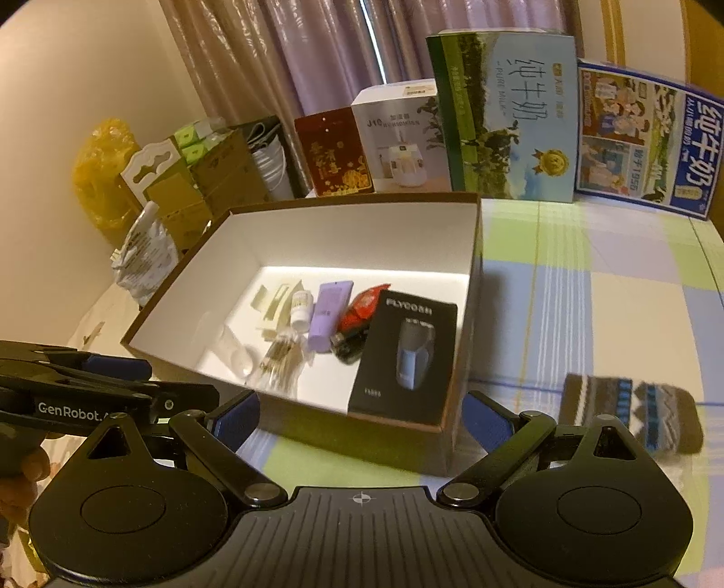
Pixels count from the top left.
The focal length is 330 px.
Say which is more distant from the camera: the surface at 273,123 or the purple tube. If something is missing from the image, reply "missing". The surface at 273,123
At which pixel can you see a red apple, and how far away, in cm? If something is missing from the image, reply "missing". missing
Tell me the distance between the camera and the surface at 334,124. Around 48.5 cm
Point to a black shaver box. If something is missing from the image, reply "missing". 407,358
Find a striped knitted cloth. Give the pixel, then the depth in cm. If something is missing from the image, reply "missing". 628,414, 20.0 cm
